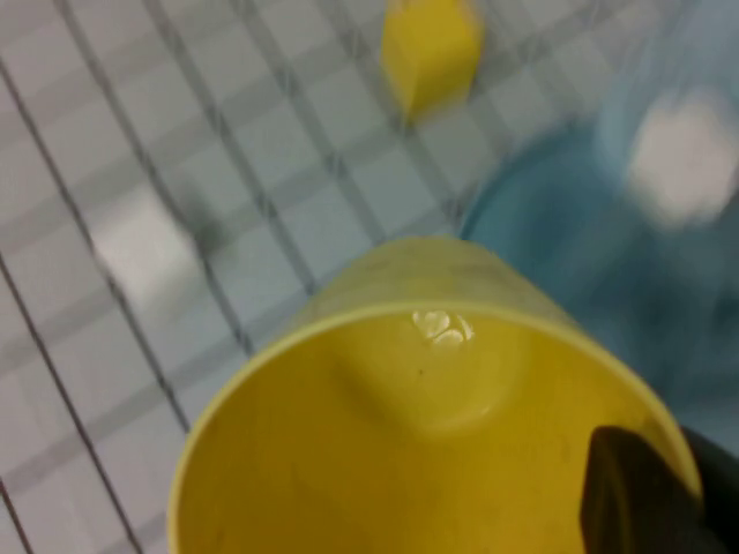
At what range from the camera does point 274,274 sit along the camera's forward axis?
301mm

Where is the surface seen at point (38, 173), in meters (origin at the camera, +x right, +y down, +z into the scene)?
(-0.140, -0.048, 0.306)

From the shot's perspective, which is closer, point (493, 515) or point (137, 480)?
point (493, 515)

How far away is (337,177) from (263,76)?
5.9cm

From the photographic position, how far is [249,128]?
31.5 centimetres

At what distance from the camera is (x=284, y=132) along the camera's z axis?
316 mm

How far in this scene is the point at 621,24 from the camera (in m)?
0.344

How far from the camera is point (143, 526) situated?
27.5cm

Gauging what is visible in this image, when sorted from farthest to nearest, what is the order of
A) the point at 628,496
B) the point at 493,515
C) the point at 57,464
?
the point at 57,464, the point at 493,515, the point at 628,496

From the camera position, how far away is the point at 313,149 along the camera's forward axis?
31.6 cm

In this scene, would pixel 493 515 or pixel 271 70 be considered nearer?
pixel 493 515

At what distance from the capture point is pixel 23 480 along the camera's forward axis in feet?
0.907

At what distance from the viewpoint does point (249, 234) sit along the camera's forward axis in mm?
304

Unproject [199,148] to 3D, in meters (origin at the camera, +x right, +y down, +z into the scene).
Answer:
(-0.071, -0.061, 0.311)

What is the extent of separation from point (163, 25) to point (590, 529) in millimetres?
297

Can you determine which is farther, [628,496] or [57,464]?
[57,464]

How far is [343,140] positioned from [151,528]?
0.183 m

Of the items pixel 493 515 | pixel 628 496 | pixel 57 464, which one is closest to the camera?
pixel 628 496

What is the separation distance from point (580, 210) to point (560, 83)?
0.062m

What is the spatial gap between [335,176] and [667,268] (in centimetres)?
15.4

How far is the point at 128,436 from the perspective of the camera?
0.282m

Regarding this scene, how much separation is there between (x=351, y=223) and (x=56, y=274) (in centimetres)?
12.7

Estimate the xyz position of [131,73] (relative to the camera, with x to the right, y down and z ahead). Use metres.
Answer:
(-0.104, -0.096, 0.318)
